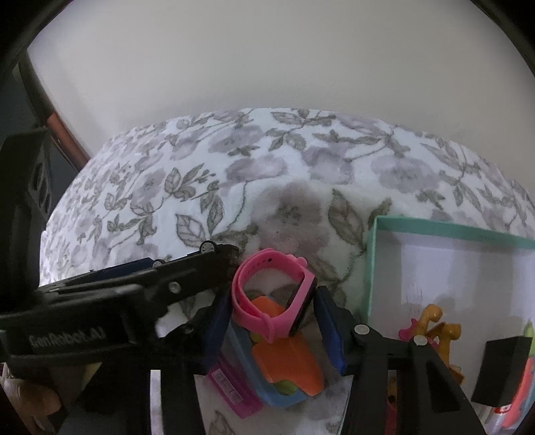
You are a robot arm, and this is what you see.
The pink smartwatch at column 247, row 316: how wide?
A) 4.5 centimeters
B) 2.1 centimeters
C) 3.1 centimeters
A)
